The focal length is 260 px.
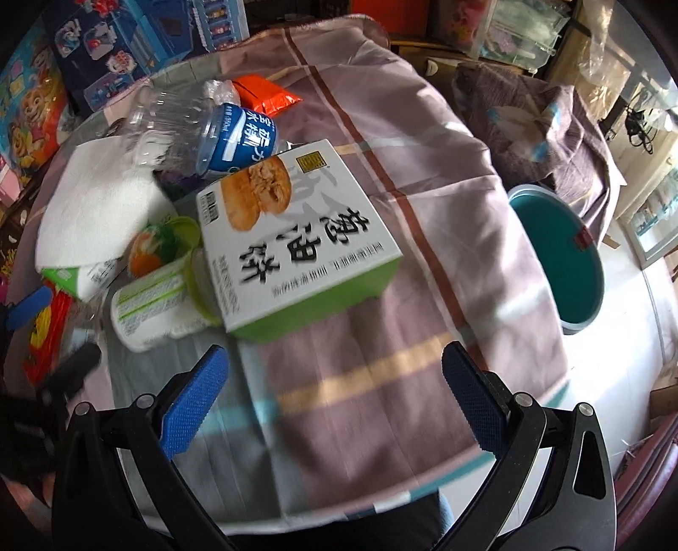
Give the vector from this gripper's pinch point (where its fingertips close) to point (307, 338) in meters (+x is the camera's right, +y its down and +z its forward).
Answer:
(-0.020, 0.007, 0.043)

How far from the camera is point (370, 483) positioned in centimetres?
11.9

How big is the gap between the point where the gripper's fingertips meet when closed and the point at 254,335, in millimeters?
48

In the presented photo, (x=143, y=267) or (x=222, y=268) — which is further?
(x=143, y=267)

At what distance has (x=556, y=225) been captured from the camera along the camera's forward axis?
1.084 ft

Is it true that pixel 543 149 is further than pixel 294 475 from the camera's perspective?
Yes

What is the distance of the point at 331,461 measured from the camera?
13.2 cm

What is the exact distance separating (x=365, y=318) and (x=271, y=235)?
0.086 meters

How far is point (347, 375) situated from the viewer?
161 millimetres

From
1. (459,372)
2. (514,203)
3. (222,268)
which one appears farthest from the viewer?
(514,203)

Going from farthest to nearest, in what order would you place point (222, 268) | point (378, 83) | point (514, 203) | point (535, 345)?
point (514, 203) > point (378, 83) > point (535, 345) > point (222, 268)

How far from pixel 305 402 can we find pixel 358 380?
3.7 cm

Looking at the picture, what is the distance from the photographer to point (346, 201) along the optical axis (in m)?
0.136

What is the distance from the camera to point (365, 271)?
125 millimetres

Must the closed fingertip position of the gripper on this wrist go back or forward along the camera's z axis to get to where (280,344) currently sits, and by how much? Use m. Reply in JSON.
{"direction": "forward", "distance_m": 0.041}

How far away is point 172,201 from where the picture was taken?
224 millimetres

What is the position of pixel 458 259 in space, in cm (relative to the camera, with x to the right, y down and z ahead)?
(9.7, -1.1, 18.9)

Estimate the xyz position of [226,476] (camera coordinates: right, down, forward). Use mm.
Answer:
(-76, 141, 128)

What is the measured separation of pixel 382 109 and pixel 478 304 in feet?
0.802

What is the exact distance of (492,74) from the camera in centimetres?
31.6

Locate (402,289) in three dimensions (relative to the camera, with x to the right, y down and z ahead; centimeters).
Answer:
(4.9, 1.2, 18.4)

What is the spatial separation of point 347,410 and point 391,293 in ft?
0.284

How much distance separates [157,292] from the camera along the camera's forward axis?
0.441ft

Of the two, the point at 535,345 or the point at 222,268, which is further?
the point at 535,345

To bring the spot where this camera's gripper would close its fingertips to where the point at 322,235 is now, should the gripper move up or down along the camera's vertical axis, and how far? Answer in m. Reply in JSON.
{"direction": "up", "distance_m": 0.055}

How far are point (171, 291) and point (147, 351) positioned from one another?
0.081 meters

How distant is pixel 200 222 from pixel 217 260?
0.031 meters
